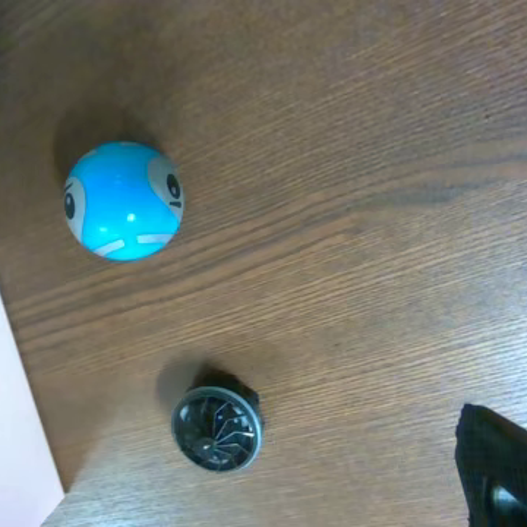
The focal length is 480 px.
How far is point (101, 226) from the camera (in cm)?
22.5
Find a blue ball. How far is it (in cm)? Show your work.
Pixel: (123, 192)
Endpoints: (65, 201), (183, 201)
Size in pixels = 183 - 65 = 118 px
True size: about 5.8 cm
Distance = focal length * true size / size in pixels = 480 * 5.8 / 118 = 23.6 cm
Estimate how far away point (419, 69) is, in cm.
22.8
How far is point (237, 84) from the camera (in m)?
0.252
